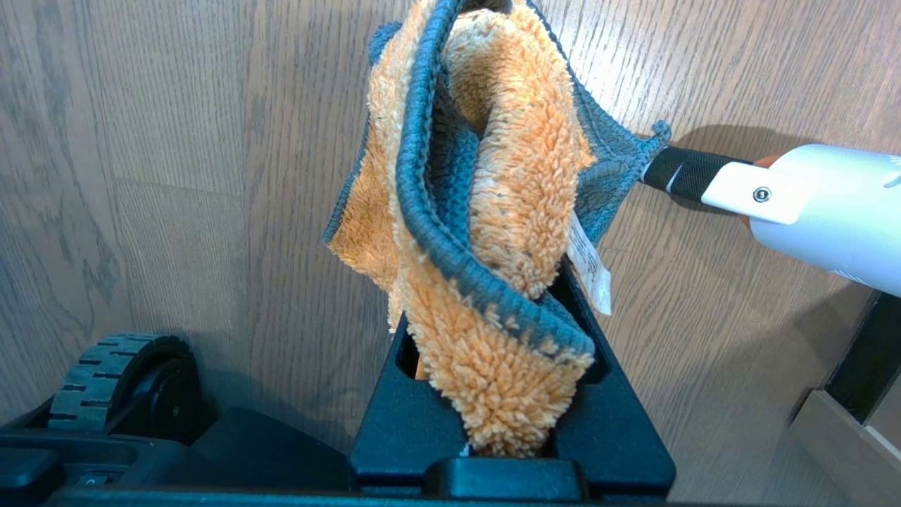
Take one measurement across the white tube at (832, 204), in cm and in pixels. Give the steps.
Physical span: about 7.3 cm
Edge pixels: (823, 268), (841, 148)
Span in the image = sqrt((841 - 823)^2 + (268 - 148)^2) = 121 px
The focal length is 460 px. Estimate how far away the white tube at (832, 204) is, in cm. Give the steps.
Distance from the camera = focal length * physical span / span in the image = 460 * 7.3 / 121 = 27.8 cm
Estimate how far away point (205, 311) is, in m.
0.485
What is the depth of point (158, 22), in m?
0.381
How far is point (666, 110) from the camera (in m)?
0.385
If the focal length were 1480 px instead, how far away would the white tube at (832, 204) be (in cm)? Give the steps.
Distance from the camera = focal length * physical span / span in the image = 1480 * 7.3 / 121 = 89.3 cm
